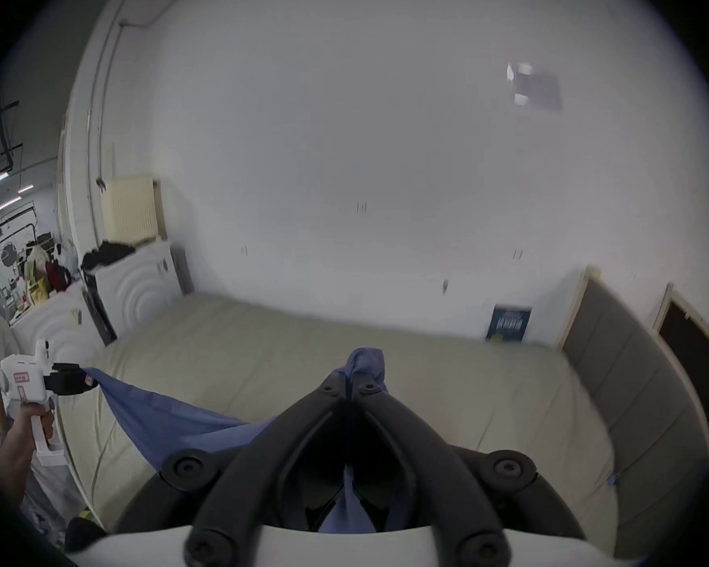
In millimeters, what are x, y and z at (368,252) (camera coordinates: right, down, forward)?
(54, -121, 892)

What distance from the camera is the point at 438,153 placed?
0.668m

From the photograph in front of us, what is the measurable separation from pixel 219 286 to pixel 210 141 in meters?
0.859

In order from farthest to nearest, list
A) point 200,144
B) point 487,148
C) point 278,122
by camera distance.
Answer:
1. point 200,144
2. point 278,122
3. point 487,148

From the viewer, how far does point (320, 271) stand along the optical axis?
0.991 meters

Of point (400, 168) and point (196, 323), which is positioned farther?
point (196, 323)

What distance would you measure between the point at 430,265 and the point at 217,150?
1167 mm

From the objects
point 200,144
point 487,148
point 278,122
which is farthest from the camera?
point 200,144

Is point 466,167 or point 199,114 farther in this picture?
point 199,114

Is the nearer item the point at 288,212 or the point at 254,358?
the point at 254,358

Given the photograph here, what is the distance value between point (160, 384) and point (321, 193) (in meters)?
0.945

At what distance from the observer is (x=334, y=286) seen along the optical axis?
0.995 metres

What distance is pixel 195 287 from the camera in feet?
4.530

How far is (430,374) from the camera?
0.673m

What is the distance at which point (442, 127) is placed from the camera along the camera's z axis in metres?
0.622

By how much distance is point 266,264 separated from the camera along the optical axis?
1073 millimetres

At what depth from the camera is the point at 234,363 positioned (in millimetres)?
713

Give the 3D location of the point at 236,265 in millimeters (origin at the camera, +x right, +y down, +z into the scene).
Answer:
(-646, -94, 1148)

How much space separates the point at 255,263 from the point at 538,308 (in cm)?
132.9

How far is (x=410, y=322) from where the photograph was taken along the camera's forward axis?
0.950 m

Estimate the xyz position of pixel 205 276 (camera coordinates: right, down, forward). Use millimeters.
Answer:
(-964, -39, 1287)

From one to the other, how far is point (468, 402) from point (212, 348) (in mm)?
915

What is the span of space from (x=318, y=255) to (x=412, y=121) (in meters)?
0.648
